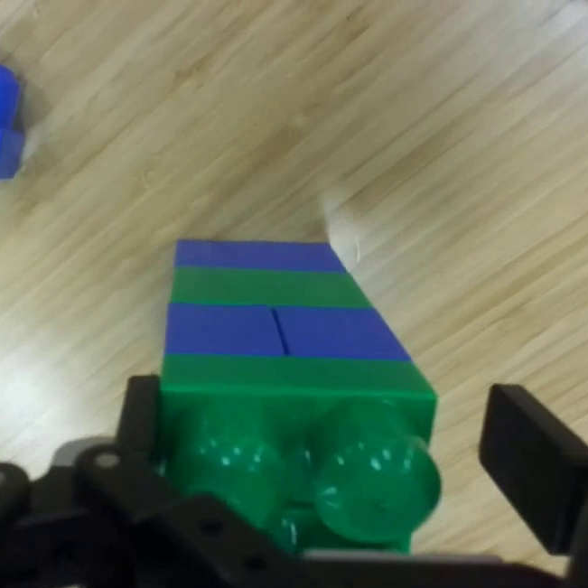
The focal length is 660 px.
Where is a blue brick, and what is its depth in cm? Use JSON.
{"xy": [322, 332], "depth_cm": 17.7}
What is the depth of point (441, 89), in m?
0.25
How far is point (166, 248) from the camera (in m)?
0.28
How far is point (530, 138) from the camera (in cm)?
26.0
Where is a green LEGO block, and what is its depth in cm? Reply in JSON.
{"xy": [202, 285], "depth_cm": 21.0}
